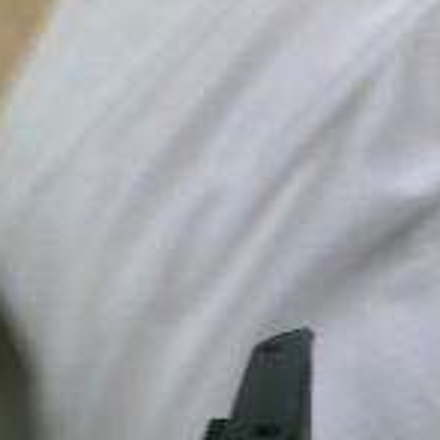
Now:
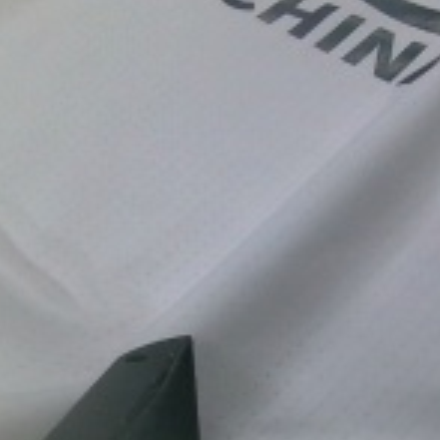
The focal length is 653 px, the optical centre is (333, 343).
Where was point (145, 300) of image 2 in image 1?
out of view
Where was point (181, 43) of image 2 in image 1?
out of view
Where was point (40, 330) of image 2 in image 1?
out of view
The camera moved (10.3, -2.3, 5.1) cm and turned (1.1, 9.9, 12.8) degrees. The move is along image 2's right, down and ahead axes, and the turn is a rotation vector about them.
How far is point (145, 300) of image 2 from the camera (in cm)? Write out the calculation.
Same point in image 1: out of view, so can't triangulate
Estimated depth ≈ 11.8 cm
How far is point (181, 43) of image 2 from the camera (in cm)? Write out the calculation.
Same point in image 1: out of view, so can't triangulate
Estimated depth ≈ 17.0 cm
